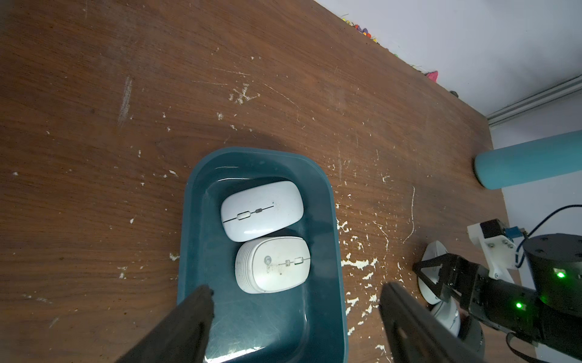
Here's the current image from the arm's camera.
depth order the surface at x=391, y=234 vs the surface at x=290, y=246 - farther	the surface at x=391, y=234
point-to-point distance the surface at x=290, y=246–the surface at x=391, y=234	21.6 centimetres
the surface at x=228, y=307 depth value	23.0 centimetres
